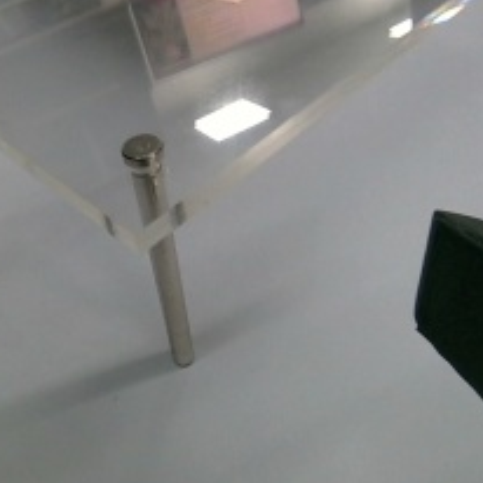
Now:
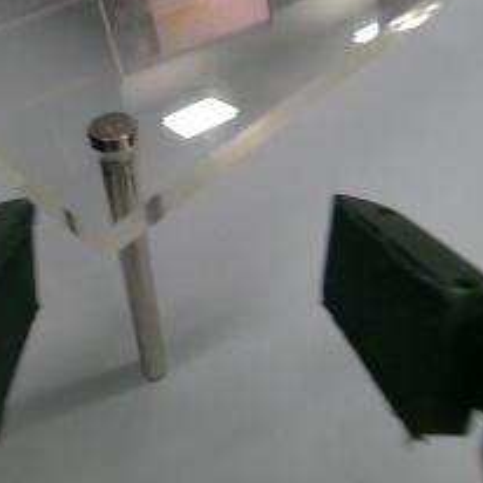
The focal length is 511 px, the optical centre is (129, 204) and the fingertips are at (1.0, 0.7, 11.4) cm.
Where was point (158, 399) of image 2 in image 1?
[188, 386]
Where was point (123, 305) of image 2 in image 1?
[154, 298]
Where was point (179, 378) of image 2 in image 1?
[209, 365]
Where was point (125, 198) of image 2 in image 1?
[154, 205]
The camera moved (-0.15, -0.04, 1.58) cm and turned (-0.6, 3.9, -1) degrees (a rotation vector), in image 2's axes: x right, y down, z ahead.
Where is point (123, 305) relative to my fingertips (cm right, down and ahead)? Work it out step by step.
In image 1: (154, 298)
Lens distortion: small, but the parallax is too slight for a reliable depth
Depth ≈ 13.3 cm
Right of the camera = (x - centre x) × depth / focal length = (123 - 129) × 13.3 / 511 = -0.2 cm
Down from the camera = (y - centre y) × depth / focal length = (305 - 204) × 13.3 / 511 = 2.6 cm
From the fingertips = (right, down, depth) - fingertips = (-0.2, 2.6, 13.3) - (1.0, 0.7, 11.4) = (-1.2, 1.9, 1.9) cm
Would closing now pinch that exact spot? no
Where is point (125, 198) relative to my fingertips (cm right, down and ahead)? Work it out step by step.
In image 1: (154, 205)
Lens distortion: small
Corrected for the turn = (154, 205) rotated by (0.6, -3.9, 1) degrees = (119, 200)
Shift in x = 119 - 125 = -6 px, too small to triangulate
Depth ≈ 8.2 cm
Right of the camera = (x - centre x) × depth / focal length = (125 - 129) × 8.2 / 511 = -0.1 cm
Down from the camera = (y - centre y) × depth / focal length = (198 - 204) × 8.2 / 511 = -0.1 cm
From the fingertips = (right, down, depth) - fingertips = (-0.1, -0.1, 8.2) - (1.0, 0.7, 11.4) = (-1.1, -0.8, -3.2) cm
Would closing now pinch that exact spot? maybe
